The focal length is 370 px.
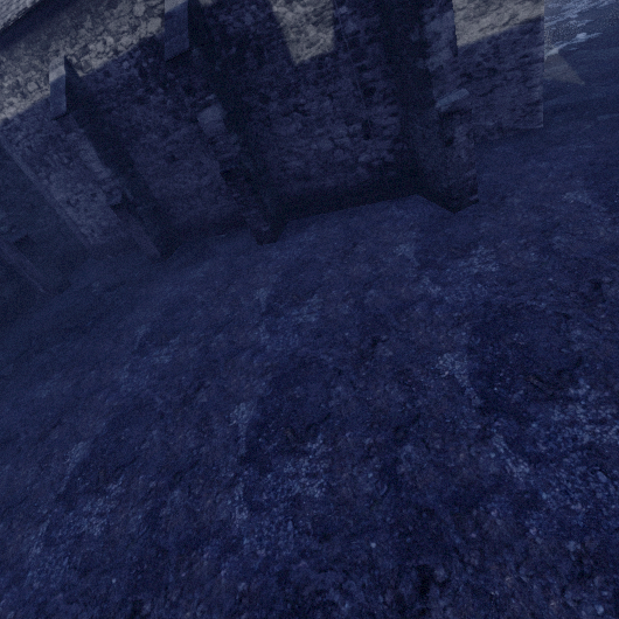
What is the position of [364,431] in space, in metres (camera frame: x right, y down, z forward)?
(0.75, 1.64, 5.06)

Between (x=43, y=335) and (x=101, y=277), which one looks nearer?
(x=43, y=335)

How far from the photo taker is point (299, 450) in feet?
17.0

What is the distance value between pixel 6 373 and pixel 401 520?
1124cm

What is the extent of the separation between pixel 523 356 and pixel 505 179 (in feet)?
17.8

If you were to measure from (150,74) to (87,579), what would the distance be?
10629 millimetres

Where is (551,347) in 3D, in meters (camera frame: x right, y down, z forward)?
(3.23, 0.50, 5.03)

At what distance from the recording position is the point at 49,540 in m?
5.52

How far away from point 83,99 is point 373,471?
38.5 ft

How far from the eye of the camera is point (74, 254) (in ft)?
50.1

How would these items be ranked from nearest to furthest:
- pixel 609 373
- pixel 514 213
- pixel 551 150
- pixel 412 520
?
pixel 412 520 → pixel 609 373 → pixel 514 213 → pixel 551 150

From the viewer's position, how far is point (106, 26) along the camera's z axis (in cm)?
892

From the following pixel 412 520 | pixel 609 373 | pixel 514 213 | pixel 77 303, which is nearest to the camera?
pixel 412 520

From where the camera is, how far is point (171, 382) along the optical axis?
24.1 feet

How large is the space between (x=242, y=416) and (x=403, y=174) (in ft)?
23.2

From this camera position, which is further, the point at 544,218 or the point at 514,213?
the point at 514,213

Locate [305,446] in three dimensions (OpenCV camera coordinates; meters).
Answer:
(-0.06, 1.90, 5.20)

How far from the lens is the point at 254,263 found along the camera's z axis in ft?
32.8

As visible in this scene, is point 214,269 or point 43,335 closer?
point 214,269

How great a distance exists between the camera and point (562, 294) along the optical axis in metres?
5.62

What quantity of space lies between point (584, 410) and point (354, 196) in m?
7.51

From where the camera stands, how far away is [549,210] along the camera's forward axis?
7.24 m

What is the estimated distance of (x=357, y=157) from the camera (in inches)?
371
